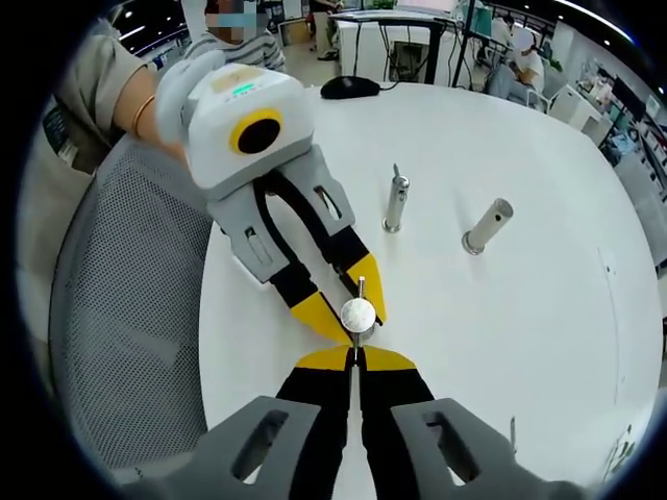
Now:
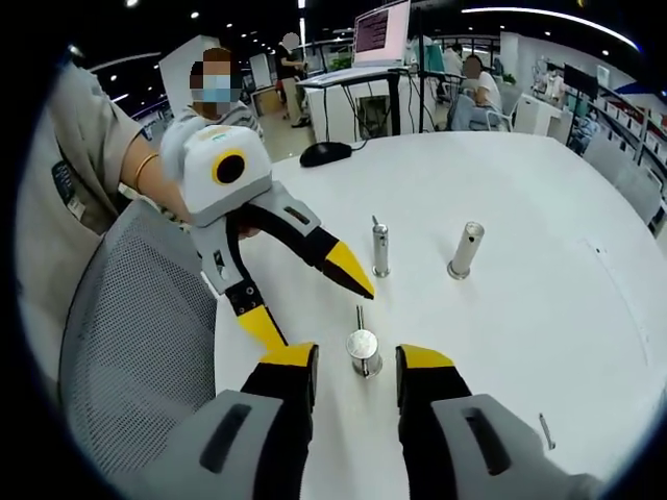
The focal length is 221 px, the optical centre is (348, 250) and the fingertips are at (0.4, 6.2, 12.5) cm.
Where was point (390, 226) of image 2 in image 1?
[411, 178]
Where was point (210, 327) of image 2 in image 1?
[201, 254]
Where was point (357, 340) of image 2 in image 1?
[354, 310]
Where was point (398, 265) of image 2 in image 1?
[411, 223]
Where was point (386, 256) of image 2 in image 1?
[400, 212]
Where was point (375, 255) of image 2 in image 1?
[389, 207]
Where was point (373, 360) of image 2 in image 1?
[366, 332]
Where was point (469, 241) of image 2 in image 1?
[495, 218]
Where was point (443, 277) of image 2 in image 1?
[456, 247]
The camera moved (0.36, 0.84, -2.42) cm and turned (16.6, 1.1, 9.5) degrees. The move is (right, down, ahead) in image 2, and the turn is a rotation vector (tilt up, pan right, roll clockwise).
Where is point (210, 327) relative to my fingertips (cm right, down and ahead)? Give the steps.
Same point in image 1: (201, 254)
Lens distortion: too large to triangulate
Estimated depth ≈ 22.8 cm
Right of the camera ≈ -17.7 cm
Down from the camera ≈ 9.8 cm
Offset = (right, down, depth) - fingertips = (-17.7, 9.8, 22.8) - (0.4, 6.2, 12.5) = (-18.1, 3.6, 10.3) cm
Between the fingers? no
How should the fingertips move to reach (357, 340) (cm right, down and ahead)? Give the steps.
Same point in image 1: (354, 310)
Lens distortion: too large to triangulate
Estimated depth ≈ 12.7 cm
Right of the camera ≈ 0.6 cm
Down from the camera ≈ 5.5 cm
Offset = (right, down, depth) - fingertips = (0.6, 5.5, 12.7) - (0.4, 6.2, 12.5) = (0.2, -0.7, 0.2) cm
Between the fingers? yes
